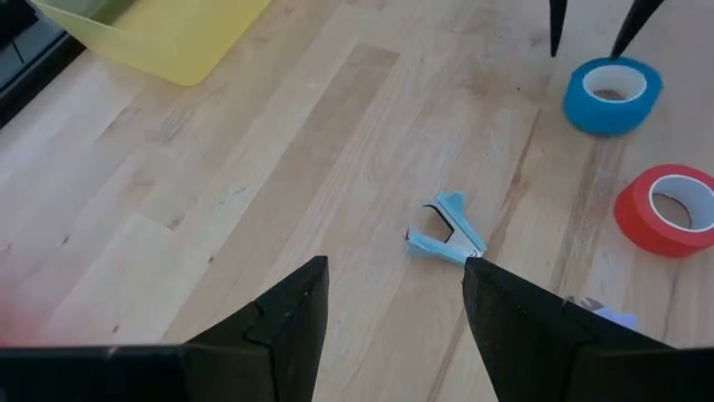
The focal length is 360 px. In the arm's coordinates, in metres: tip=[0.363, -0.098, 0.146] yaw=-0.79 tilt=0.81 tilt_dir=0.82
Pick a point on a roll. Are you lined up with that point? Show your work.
Roll: at (677, 182)
Spot straight below the gripper: (387, 332)
Error right in the image ≈ 0.203 m
Error up in the image ≈ 0.091 m
Image right, in the arm's axes = (cos(yaw), sin(yaw)) = (cos(-0.79), sin(-0.79)) = (0.704, -0.710)
Image up, in the arm's axes = (-sin(yaw), cos(yaw)) = (0.710, 0.704)
Move = error right * image right + error up * image up = 0.203 * (0.704, -0.710) + 0.091 * (0.710, 0.704) = (0.208, -0.080) m
New position = tip + move = (0.363, -0.098) + (0.208, -0.080) = (0.571, -0.178) m
Distance to move = sqrt(0.208^2 + (-0.080)^2) = 0.223 m
Lined up (within 0.02 m)? 0.223 >= 0.02, so no
